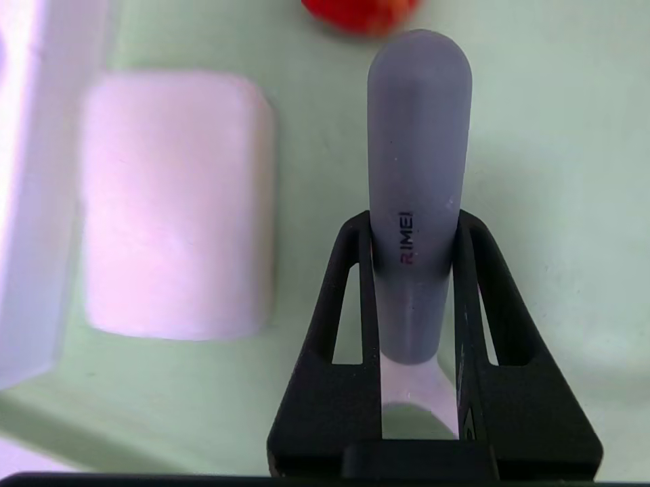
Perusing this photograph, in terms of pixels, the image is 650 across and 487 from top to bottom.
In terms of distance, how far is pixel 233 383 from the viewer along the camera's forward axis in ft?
0.581

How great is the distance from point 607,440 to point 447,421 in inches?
2.26

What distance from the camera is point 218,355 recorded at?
7.02 inches

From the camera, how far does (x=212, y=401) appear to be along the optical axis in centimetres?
17.9

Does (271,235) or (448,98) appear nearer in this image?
(448,98)

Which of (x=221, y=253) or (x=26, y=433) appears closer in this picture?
(x=221, y=253)

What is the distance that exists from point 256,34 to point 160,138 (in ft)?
0.196

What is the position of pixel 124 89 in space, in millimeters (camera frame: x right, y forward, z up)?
(-67, 156, 52)

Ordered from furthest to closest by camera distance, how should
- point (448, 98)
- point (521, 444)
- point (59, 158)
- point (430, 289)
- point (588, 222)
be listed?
point (59, 158)
point (588, 222)
point (430, 289)
point (448, 98)
point (521, 444)

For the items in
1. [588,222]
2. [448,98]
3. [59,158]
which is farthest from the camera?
[59,158]

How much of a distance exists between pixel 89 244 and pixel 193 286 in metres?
0.042

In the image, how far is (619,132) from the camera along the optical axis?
149 mm

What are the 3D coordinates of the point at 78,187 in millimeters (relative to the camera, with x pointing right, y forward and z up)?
(-95, 181, 22)

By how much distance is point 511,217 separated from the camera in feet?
0.511

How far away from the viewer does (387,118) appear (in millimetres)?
104

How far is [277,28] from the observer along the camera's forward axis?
17.5 cm

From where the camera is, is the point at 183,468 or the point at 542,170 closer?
the point at 542,170

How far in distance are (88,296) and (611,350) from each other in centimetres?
18.9

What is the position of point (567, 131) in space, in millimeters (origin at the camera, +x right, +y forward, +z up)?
(88, 152, 41)

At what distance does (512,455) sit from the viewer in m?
0.067

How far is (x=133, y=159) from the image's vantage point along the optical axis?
0.155 m

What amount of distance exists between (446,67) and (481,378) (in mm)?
67

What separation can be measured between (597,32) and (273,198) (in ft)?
0.439
